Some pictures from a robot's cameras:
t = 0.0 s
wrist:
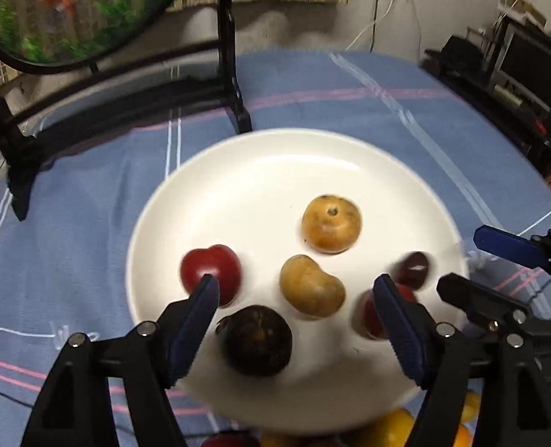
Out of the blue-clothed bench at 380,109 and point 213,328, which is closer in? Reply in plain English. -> Checking the blue-clothed bench at 380,109 against point 213,328, the one with less depth is point 213,328.
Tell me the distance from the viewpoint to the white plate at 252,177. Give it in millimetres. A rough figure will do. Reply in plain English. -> The camera's distance to the white plate at 252,177 comes out to 244 mm.
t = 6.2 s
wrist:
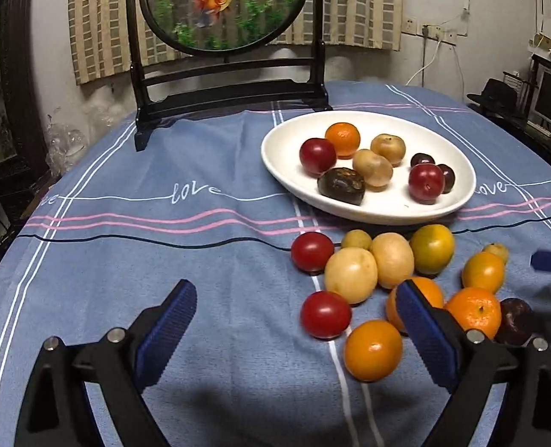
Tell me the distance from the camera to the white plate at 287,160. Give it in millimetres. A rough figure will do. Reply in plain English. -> The image puts the white plate at 287,160 at a depth of 306 mm.
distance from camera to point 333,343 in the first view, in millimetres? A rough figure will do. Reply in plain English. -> Point 333,343 in the first view is at a depth of 164 mm.
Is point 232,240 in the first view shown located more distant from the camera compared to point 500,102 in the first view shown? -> No
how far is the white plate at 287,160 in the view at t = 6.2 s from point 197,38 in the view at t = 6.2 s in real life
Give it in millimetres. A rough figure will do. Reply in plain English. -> Point 197,38 in the view at t = 6.2 s and the white plate at 287,160 in the view at t = 6.2 s sit about 300 mm from each other.
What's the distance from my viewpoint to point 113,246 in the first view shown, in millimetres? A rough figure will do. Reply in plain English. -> By my estimate, point 113,246 in the first view shown is 204 mm from the camera.
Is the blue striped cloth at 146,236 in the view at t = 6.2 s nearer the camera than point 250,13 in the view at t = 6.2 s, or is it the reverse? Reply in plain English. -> Comparing the blue striped cloth at 146,236 in the view at t = 6.2 s and point 250,13 in the view at t = 6.2 s, the smaller distance from the camera belongs to the blue striped cloth at 146,236 in the view at t = 6.2 s.
